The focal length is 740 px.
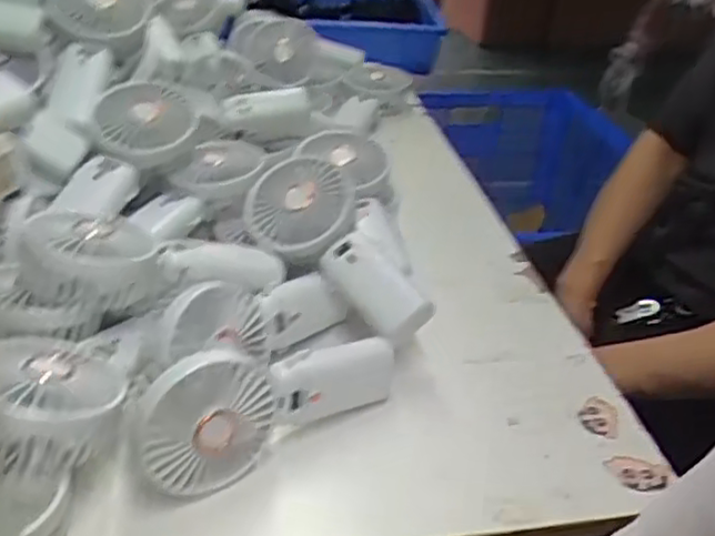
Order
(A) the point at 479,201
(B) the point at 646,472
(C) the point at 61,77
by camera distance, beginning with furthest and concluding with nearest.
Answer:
(A) the point at 479,201 → (C) the point at 61,77 → (B) the point at 646,472

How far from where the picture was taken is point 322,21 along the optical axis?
3.587 ft

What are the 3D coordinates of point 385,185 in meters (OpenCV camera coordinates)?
(0.026, -0.076, 0.679)

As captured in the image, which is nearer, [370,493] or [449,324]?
[370,493]

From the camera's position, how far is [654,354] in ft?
2.434

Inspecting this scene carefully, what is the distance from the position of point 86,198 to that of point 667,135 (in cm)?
75.8

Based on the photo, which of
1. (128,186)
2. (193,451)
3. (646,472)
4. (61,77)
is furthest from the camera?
(61,77)

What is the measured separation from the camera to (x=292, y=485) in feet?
1.472

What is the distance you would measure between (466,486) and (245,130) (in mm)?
434

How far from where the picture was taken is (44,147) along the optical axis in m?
0.622

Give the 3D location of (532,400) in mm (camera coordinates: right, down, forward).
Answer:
(127, 96, 538)

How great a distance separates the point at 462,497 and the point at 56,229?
1.027 feet

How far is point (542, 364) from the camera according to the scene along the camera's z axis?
0.572 metres

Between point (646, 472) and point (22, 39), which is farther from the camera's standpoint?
point (22, 39)

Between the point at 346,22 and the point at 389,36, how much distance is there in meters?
0.072

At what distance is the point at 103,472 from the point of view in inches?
17.95

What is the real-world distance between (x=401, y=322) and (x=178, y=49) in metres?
0.505

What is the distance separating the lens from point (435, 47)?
115.6 centimetres

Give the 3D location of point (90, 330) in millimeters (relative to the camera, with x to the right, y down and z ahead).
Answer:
(-178, 42, 492)

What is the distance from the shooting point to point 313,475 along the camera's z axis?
1.499 ft

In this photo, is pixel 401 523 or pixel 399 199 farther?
pixel 399 199

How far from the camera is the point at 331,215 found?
1.958ft

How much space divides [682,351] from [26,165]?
2.039 ft
